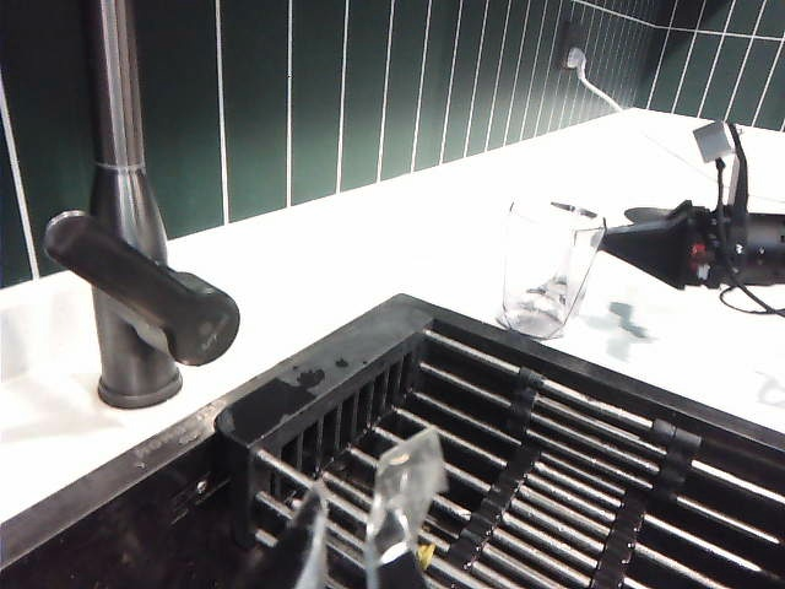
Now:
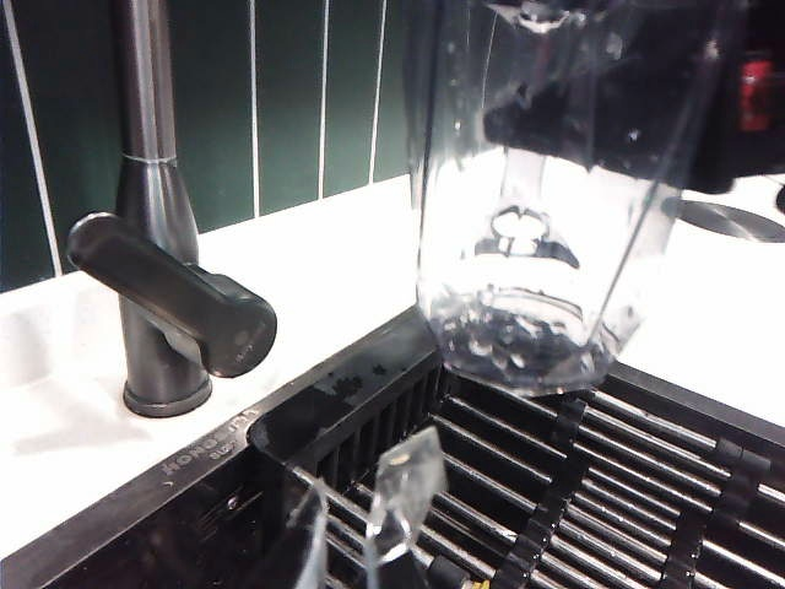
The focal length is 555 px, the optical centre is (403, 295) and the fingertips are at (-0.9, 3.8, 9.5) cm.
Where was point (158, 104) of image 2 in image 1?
[128, 117]
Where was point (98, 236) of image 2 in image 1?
[72, 232]
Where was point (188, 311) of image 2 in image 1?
[155, 301]
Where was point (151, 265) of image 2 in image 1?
[121, 260]
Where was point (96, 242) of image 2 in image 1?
[70, 238]
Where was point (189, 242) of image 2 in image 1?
[157, 241]
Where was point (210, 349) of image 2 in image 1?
[176, 338]
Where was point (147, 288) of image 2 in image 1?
[118, 281]
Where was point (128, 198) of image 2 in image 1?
[100, 202]
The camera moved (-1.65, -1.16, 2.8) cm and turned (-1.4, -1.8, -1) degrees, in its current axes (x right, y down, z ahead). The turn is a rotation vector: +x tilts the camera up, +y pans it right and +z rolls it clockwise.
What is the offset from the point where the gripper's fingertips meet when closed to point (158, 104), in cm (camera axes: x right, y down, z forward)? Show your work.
Match in image 1: (128, 117)
Lens distortion: small
Corrected for the turn = (128, 117) rotated by (1.4, 1.8, 1) degrees = (150, 100)
Disparity in x = 150 − 158 = -8 px, too small to triangulate
Depth ≈ 25.2 cm
Right of the camera = (x − centre x) × depth ÷ focal length = (158 − 403) × 25.2 ÷ 555 = -11.1 cm
Down from the camera = (y − centre y) × depth ÷ focal length = (104 − 295) × 25.2 ÷ 555 = -8.7 cm
From the fingertips = (right, down, depth) − fingertips = (-11.1, -8.7, 25.2) − (-0.9, 3.8, 9.5) = (-10.2, -12.5, 15.7) cm
Is that point where the fingertips would close? no
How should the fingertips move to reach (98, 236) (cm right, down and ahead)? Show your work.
Match in image 1: (72, 232)
Lens distortion: small
Corrected for the turn = (72, 232) rotated by (1.4, 1.8, 1) degrees = (95, 214)
Disparity in y = 214 − 236 = -22 px
Pixels from centre = 214 − 295 = -81 px
Depth = (focal length × move down − pixels from centre × move ahead) ÷ disparity = (555 × (-1.16) − (-81) × 2.8) ÷ (-22) = (-643.8 − (-226.8)) ÷ (-22) = -417 ÷ (-22) = 19.0 cm
Right of the camera = (x − centre x) × depth ÷ focal length = (98 − 403) × 19.0 ÷ 555 = -10.4 cm
Down from the camera = (y − centre y) × depth ÷ focal length = (236 − 295) × 19.0 ÷ 555 = -2.0 cm
From the fingertips = (right, down, depth) − fingertips = (-10.4, -2.0, 19.0) − (-0.9, 3.8, 9.5) = (-9.5, -5.8, 9.5) cm
Is that point where the fingertips would close? no
